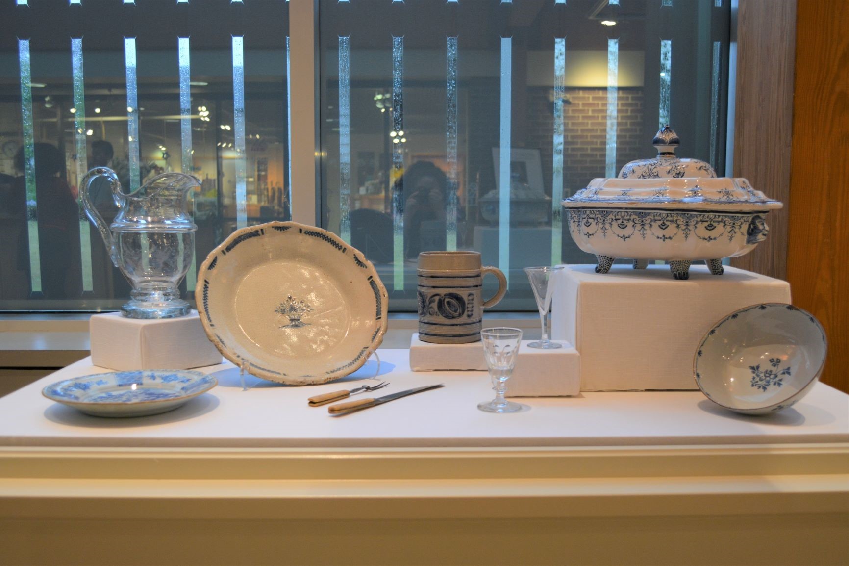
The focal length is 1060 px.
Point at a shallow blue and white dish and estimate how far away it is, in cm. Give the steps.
Pixel: (130, 392)
Edges: (41, 394), (216, 383)
Apparent size = √((216 - 41)² + (394 - 383)²) = 175 px
Real size ≈ 24.8 cm
Depth = focal length · real size / apparent size = 1060 · 24.8 / 175 = 150.2 cm
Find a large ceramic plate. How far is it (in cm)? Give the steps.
Pixel: (292, 303)
Edges: (199, 276), (386, 329)
Apparent size = √((386 - 199)² + (329 - 276)²) = 194 px
Real size ≈ 31.0 cm
Depth = focal length · real size / apparent size = 1060 · 31.0 / 194 = 169.4 cm
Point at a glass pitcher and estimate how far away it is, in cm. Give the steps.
Pixel: (148, 239)
Edges: (111, 169), (168, 317)
Apparent size = √((168 - 111)² + (317 - 169)²) = 159 px
Real size ≈ 25.8 cm
Depth = focal length · real size / apparent size = 1060 · 25.8 / 159 = 172.0 cm
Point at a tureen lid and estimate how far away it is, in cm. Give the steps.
Pixel: (670, 184)
Edges: (563, 200), (782, 205)
Apparent size = √((782 - 563)² + (205 - 200)²) = 219 px
Real size ≈ 33.0 cm
Depth = focal length · real size / apparent size = 1060 · 33.0 / 219 = 159.7 cm
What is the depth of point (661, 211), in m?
1.568
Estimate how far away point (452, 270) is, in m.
1.672
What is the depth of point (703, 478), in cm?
137.6
